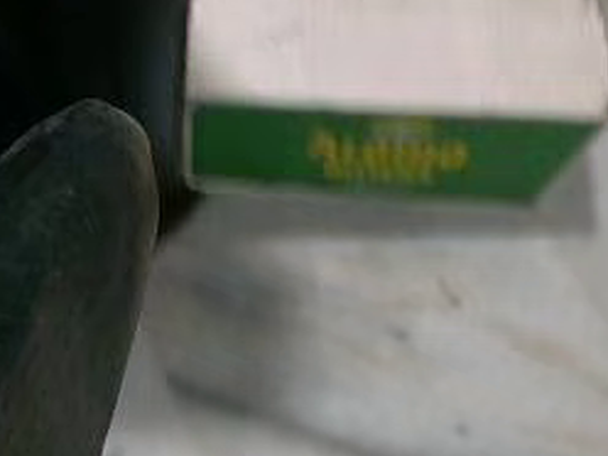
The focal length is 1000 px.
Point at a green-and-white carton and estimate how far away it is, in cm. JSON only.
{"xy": [398, 30], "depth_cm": 62.6}
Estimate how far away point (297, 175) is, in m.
0.71
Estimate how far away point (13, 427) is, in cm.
6.5
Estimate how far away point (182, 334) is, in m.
0.72
